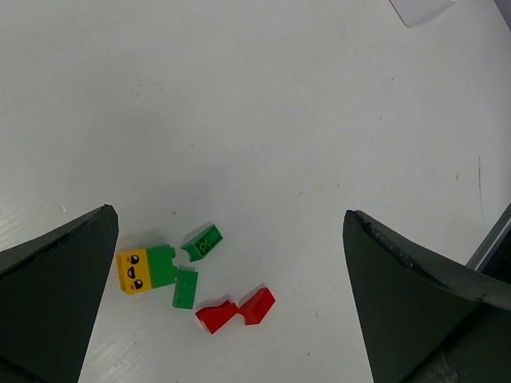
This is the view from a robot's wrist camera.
<question>Along the approach direction, how far is the green brick at (188,278) past the fingertips? In centimetres, please.</question>
<answer>Roughly 6.6 centimeters.</answer>
<question>In the approach direction, what's the distance between the fingertips and the red lego at (254,310)? In centimetres, please.</question>
<answer>I'd say 5.1 centimeters.</answer>
<question>Must the jaws be moved left so they line up with the red lego at (254,310)? Reply YES or NO.</question>
<answer>NO</answer>
